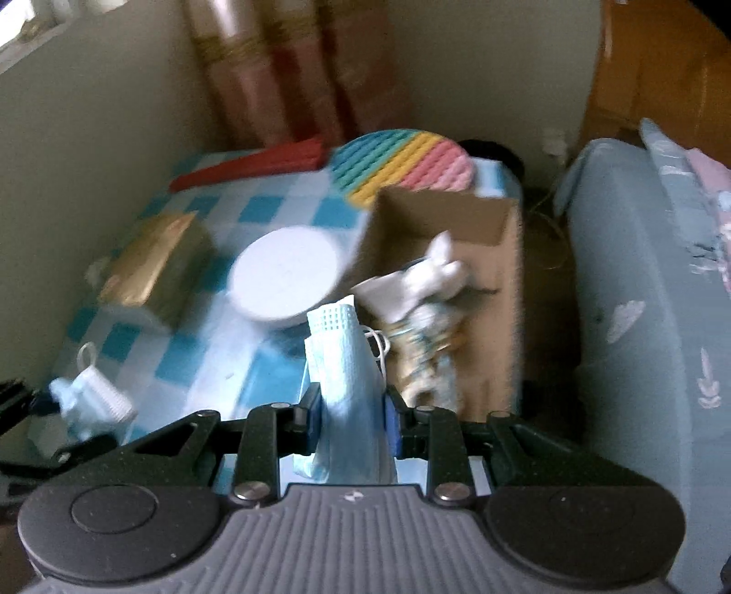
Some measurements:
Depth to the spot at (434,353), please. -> I'd say 26.8 cm.
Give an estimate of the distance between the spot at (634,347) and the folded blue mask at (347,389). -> Somewhere around 61.0 cm.
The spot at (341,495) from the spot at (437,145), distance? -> Roughly 49.5 cm in a straight line.
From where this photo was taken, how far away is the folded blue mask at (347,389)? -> I'd say 13.3 cm.
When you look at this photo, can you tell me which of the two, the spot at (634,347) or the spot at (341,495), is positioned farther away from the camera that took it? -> It's the spot at (634,347).
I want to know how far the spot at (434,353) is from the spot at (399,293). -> I'd say 5.6 cm.
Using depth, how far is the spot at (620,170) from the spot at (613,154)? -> My estimate is 7.4 cm.
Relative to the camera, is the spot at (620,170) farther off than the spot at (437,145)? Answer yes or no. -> Yes
